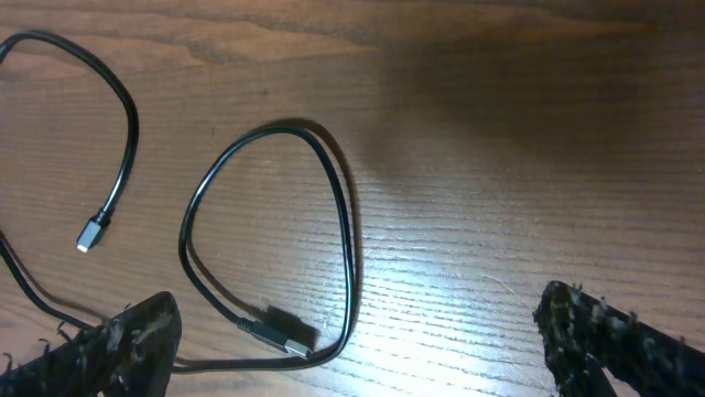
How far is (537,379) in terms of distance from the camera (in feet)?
0.513

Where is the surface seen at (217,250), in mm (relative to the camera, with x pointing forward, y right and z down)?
(203, -75, 31)

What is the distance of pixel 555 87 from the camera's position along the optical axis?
0.470 ft

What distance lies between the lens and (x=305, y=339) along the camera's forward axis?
0.627ft

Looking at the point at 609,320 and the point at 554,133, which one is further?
the point at 554,133

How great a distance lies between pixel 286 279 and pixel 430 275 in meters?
0.075

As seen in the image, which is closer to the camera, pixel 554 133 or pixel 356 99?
pixel 554 133

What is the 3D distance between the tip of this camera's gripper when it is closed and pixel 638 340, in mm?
61

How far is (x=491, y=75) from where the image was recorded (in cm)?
15.0

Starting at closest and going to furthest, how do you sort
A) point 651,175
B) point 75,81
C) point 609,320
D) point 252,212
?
point 609,320, point 651,175, point 252,212, point 75,81

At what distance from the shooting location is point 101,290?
23.7 cm

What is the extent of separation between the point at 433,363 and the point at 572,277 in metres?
0.074

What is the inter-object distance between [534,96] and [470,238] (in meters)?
0.065

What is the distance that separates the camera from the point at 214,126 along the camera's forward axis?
195 mm

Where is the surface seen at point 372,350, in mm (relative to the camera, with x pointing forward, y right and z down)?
(180, 12, 77)

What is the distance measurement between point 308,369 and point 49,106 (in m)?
0.238

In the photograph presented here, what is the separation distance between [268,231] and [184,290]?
0.234 ft

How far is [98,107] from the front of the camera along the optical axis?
22.1 centimetres

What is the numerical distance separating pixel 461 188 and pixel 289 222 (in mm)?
87

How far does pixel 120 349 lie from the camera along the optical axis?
0.238ft

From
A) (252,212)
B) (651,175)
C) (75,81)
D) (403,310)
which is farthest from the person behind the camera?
(75,81)

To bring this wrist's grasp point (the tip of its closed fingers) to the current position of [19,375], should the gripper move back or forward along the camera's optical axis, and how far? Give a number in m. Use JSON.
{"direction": "back", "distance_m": 0.037}

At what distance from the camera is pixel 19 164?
0.249m

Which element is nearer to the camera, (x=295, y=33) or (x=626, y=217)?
(x=626, y=217)

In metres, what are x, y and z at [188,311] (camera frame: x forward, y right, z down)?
(0.215, -0.097, 0.069)

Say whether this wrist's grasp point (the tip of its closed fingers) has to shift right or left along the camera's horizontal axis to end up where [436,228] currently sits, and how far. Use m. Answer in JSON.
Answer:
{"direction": "right", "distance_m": 0.040}

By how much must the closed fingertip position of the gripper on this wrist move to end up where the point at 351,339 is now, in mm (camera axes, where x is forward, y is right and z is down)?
(88, 2, 38)
